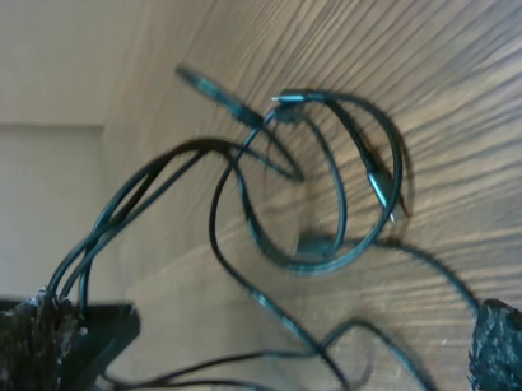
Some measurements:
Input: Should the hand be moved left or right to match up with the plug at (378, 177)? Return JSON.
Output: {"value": "right"}
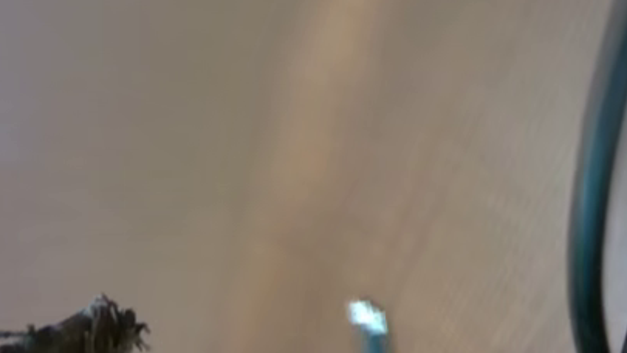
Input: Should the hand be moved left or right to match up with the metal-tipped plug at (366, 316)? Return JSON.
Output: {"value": "left"}
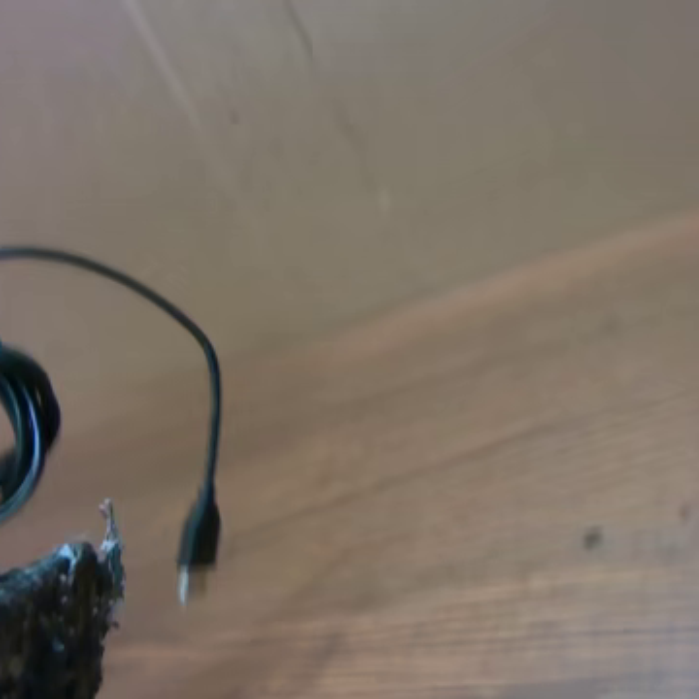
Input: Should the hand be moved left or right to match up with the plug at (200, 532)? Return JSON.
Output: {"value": "left"}
